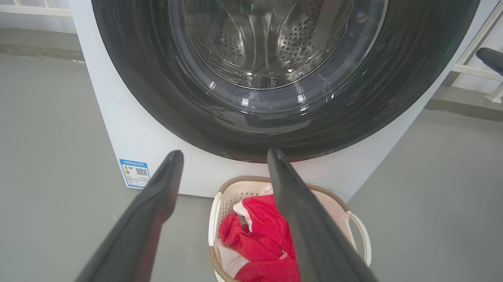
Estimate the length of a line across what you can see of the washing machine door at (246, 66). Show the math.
True size: about 49.3 cm
Edge pixels: (114, 66), (444, 66)
Size in the image = 444 - 114 = 330 px
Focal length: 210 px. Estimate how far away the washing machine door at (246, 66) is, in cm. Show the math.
Distance = focal length * true size / size in the image = 210 * 49.3 / 330 = 31.4 cm
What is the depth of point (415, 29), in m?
0.27
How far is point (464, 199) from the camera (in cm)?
74.2
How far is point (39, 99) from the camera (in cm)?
95.0
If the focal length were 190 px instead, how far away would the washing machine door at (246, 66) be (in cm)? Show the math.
Distance = focal length * true size / size in the image = 190 * 49.3 / 330 = 28.4 cm
